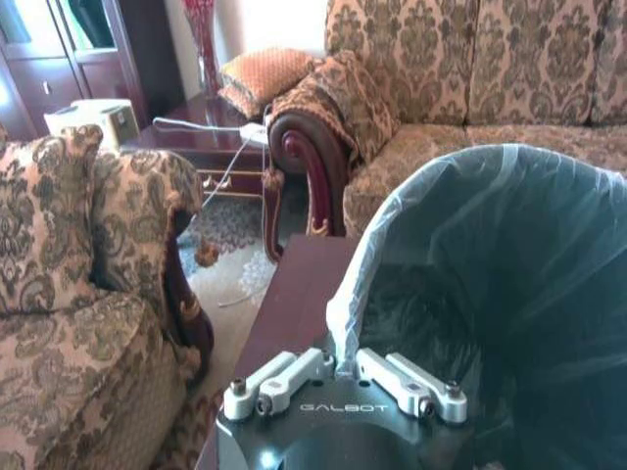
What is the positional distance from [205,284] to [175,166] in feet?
2.50

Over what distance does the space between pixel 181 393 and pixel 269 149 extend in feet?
2.61

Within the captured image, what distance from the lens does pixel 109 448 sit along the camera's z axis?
2.606 ft

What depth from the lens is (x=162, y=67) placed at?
2.12 metres

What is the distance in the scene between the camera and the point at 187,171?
1.08 m

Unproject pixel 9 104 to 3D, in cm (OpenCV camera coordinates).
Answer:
(-218.2, -70.8, 222.8)

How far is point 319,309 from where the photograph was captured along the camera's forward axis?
29.45 inches

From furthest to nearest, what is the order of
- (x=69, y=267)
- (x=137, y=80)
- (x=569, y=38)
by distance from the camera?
1. (x=137, y=80)
2. (x=569, y=38)
3. (x=69, y=267)

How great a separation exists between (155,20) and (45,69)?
2.537ft

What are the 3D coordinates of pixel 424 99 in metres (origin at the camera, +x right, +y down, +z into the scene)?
(0.537, -0.531, 1.618)

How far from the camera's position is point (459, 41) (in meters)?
1.54

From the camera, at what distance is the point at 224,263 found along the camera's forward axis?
1.75 meters

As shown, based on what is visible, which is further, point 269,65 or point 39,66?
point 39,66

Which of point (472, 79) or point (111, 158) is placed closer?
point (111, 158)

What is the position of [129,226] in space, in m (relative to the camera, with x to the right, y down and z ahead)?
(-0.561, -0.026, 0.938)

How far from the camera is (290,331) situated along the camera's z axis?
0.71m

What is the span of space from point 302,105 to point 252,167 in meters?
0.37

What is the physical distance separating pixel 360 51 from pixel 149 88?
1.35 meters

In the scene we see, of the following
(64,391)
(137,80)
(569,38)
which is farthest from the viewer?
(137,80)

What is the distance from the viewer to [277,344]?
0.68m

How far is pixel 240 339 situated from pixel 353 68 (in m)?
1.04

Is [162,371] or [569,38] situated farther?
[569,38]

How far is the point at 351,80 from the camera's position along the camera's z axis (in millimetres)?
1369
